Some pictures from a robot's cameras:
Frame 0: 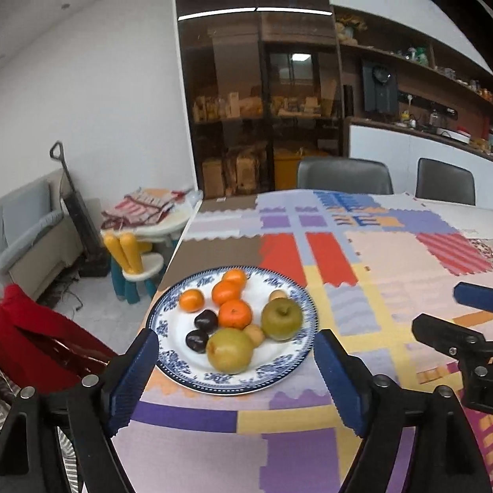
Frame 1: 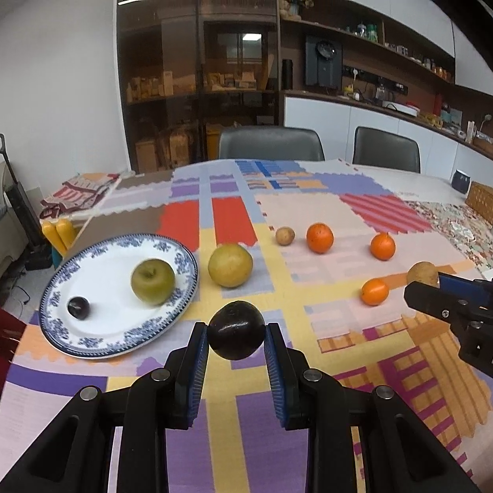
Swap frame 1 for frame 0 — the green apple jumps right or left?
right
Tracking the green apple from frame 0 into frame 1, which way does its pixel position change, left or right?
left
